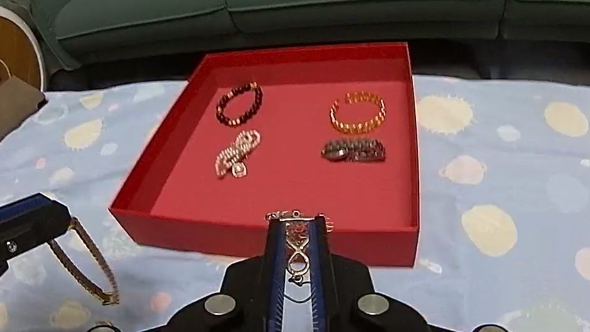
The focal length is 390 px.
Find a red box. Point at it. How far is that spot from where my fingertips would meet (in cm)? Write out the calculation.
Where the fingertips would meet: at (299, 235), depth ≈ 12.9 cm
Red box: at (171, 201), depth ≈ 34.9 cm
Forward = object depth − fingertip depth = 34.9 − 12.9 = 22.0 cm
Right of the fingertips ≈ -11.9 cm
Down from the fingertips ≈ 3.3 cm
Straight-line distance = √(forward² + right² + down²) = √(22.0² + (-11.9)² + 3.3²) = 25.2 cm
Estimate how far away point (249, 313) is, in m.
0.080
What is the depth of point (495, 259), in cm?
24.2
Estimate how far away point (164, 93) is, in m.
0.503
